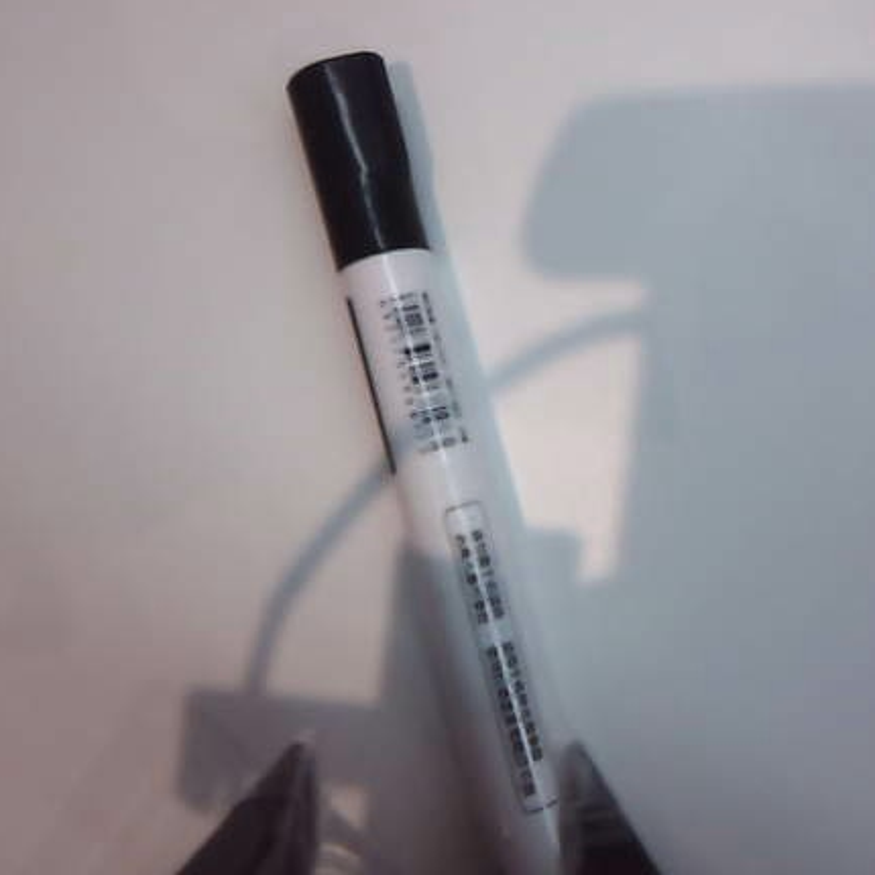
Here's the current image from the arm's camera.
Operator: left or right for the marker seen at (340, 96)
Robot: left
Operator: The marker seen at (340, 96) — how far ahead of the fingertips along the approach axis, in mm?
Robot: 77
